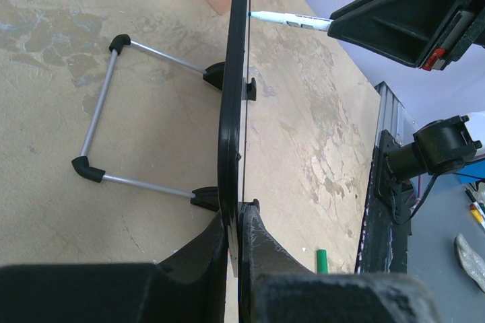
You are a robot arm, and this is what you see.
Question: how far ahead of the gripper tips is the marker at pixel (296,20) along its axis
Answer in a sentence.
Answer: The remaining forward travel before the fingers are even with the marker at pixel (296,20) is 18.0 centimetres.

Question: Are you pointing at the marker at pixel (296,20) closely enough that the miss is under 2.3 centimetres?
Answer: no

